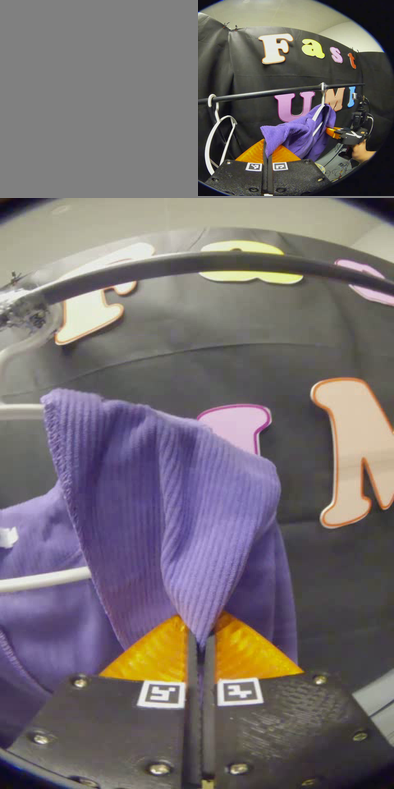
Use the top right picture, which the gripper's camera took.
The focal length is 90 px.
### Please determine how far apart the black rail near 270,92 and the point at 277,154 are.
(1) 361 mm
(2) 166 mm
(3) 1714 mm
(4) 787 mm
2

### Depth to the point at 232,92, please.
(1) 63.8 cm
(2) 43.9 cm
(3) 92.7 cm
2

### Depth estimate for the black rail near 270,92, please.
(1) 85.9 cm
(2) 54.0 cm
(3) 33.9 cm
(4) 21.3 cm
4

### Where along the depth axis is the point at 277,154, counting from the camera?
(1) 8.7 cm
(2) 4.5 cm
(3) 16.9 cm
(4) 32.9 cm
1

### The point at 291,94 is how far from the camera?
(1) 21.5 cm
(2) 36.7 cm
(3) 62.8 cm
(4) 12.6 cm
3

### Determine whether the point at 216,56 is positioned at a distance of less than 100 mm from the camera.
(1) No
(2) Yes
1

